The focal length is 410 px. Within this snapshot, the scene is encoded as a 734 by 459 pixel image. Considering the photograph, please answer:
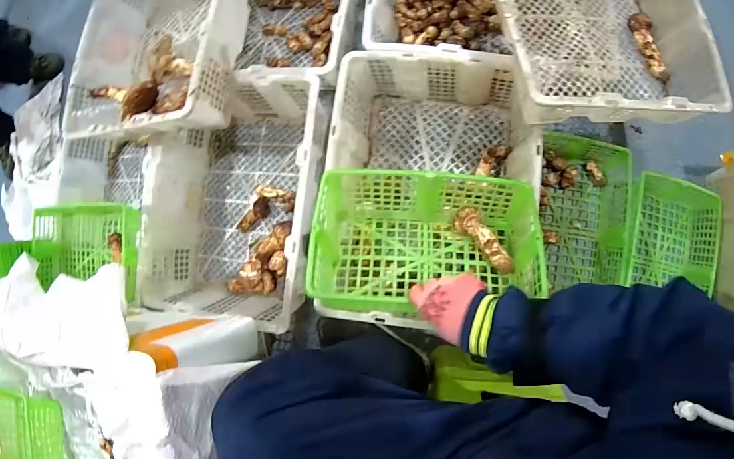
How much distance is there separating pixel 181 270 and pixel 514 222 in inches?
28.15

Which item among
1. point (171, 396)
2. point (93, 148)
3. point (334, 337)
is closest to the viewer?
point (171, 396)

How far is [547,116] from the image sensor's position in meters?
0.60

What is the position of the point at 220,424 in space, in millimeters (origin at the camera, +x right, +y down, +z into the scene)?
(-162, 208, 388)

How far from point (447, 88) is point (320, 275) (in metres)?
0.44

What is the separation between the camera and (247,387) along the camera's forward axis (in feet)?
1.34

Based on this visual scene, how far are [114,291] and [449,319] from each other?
43.4 centimetres

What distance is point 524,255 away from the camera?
24.96 inches

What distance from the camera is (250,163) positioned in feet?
2.91

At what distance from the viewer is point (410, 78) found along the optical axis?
0.76m

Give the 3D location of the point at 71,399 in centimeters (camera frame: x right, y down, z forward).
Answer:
(-52.6, 27.6, 53.4)

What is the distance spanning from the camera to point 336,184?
667 mm

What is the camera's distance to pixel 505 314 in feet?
1.38

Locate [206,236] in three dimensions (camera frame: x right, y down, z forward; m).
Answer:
(-0.370, 0.008, 0.899)

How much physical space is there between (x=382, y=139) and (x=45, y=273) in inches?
33.40

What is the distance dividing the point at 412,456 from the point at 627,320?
0.25 metres

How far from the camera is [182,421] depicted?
1.432ft

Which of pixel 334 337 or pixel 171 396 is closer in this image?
pixel 171 396

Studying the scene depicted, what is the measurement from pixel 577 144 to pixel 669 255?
1.129 ft

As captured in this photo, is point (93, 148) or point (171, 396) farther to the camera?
point (93, 148)

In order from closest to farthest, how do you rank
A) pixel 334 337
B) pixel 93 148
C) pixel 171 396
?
pixel 171 396 → pixel 334 337 → pixel 93 148

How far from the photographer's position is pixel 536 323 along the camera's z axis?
39.1cm
